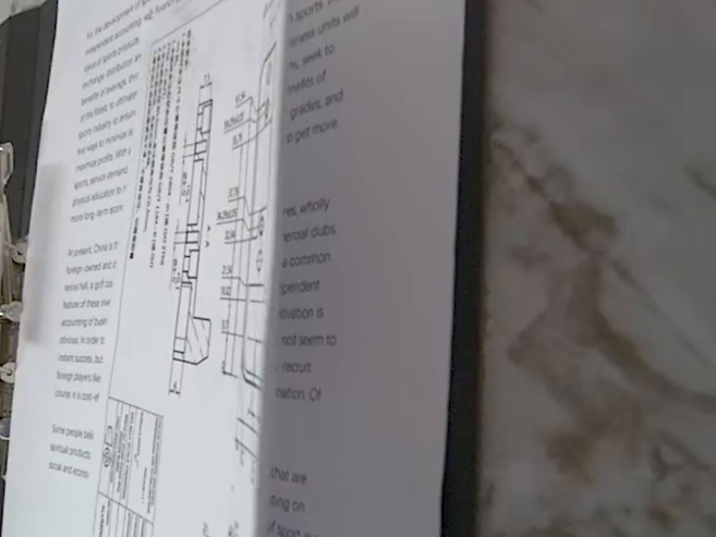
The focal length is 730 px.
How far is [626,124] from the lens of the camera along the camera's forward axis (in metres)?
0.14

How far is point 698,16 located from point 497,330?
0.198ft

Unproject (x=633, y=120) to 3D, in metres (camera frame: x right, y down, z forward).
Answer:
(0.047, -0.024, 0.139)

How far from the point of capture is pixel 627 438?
0.429 feet

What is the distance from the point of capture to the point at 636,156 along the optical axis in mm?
138

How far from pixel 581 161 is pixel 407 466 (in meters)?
0.07

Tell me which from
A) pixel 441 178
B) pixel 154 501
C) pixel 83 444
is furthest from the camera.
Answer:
pixel 83 444

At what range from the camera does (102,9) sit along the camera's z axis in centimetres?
28.0

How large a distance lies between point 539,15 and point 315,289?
7.4 centimetres

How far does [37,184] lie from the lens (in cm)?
29.6

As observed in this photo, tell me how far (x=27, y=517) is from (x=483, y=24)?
231 millimetres

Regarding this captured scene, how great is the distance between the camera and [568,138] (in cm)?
14.7

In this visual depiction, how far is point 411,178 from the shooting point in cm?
16.7

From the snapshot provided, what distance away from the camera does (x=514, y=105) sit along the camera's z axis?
156 mm

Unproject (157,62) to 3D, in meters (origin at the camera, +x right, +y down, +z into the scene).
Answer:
(-0.070, -0.066, 0.248)

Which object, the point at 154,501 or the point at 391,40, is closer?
the point at 391,40

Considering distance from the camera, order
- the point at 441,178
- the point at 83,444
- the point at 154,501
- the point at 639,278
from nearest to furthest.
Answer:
the point at 639,278, the point at 441,178, the point at 154,501, the point at 83,444

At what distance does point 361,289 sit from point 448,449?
40mm

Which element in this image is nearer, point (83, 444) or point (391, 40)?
point (391, 40)

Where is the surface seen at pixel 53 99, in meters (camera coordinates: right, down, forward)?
(-0.130, -0.067, 0.299)

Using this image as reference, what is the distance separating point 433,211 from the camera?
0.16m

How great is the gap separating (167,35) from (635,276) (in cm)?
17.5
